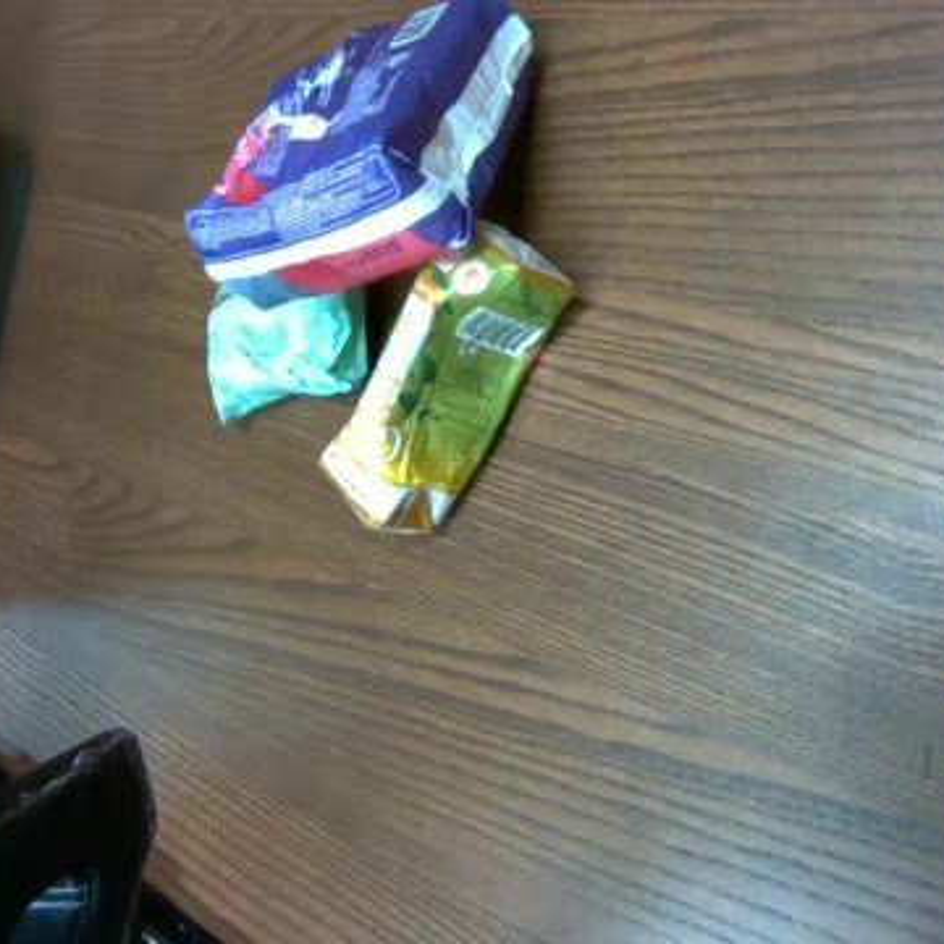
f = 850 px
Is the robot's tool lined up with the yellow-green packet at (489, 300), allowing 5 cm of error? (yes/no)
Yes.
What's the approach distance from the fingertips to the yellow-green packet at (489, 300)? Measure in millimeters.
266
